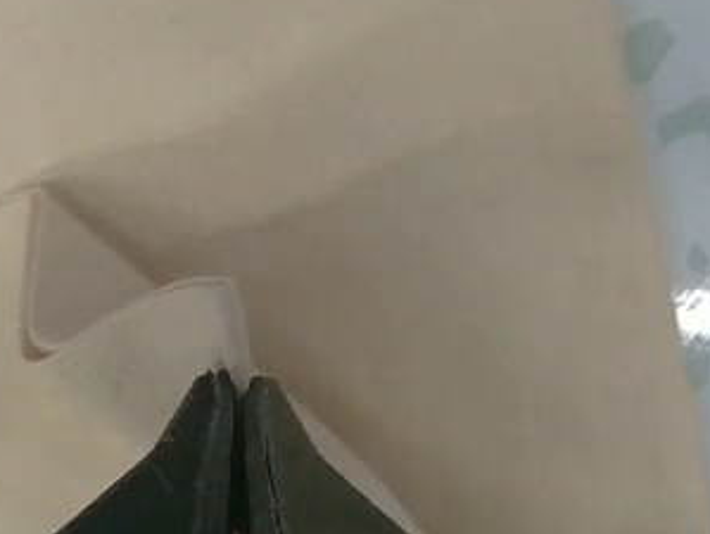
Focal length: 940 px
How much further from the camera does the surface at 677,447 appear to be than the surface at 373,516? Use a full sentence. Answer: Seen from the camera, the surface at 677,447 lies further off than the surface at 373,516 by about 13.0 cm.
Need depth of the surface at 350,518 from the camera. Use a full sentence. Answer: The distance from the camera to the surface at 350,518 is 8.8 cm.
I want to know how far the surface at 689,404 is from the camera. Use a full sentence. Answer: The distance from the camera to the surface at 689,404 comes out to 21.7 cm.
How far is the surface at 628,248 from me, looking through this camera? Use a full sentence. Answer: The distance between the lens and the surface at 628,248 is 20.9 cm.
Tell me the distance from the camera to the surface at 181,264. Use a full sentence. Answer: The surface at 181,264 is at a depth of 21.3 cm.
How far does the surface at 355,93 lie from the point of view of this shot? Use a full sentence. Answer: The surface at 355,93 is at a depth of 20.2 cm.
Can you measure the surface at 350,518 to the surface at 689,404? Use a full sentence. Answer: The direct distance between the surface at 350,518 and the surface at 689,404 works out to 14.9 cm.
